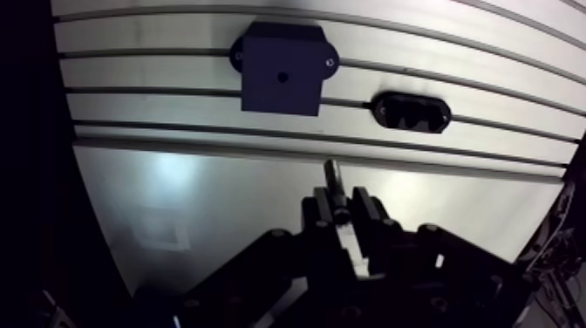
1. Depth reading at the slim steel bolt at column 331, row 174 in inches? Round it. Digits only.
8
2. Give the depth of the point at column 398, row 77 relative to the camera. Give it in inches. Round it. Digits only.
14
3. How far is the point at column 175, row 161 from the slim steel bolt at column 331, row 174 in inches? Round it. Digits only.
11
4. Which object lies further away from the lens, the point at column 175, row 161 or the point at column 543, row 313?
point at column 543, row 313
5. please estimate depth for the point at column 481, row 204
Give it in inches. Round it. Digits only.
18
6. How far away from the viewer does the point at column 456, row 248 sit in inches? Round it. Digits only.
5
